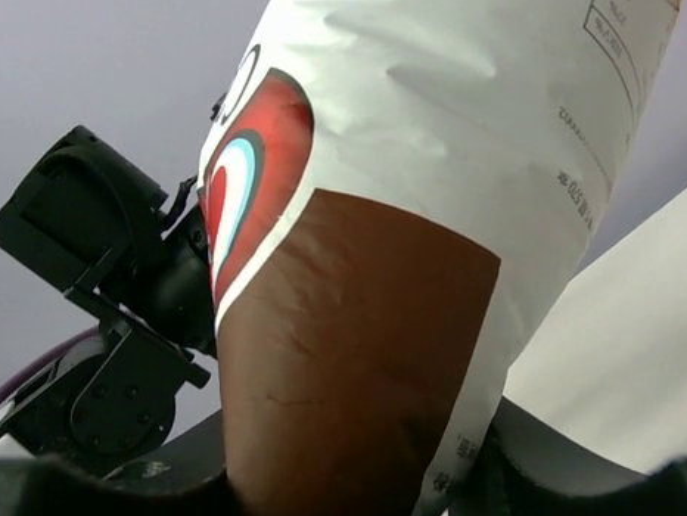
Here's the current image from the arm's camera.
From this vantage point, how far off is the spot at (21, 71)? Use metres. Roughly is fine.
around 0.53m
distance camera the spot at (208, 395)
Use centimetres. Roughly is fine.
around 63cm
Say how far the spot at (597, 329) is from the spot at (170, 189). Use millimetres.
around 420mm
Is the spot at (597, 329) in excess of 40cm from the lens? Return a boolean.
true
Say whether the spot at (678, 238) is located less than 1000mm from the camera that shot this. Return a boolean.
true
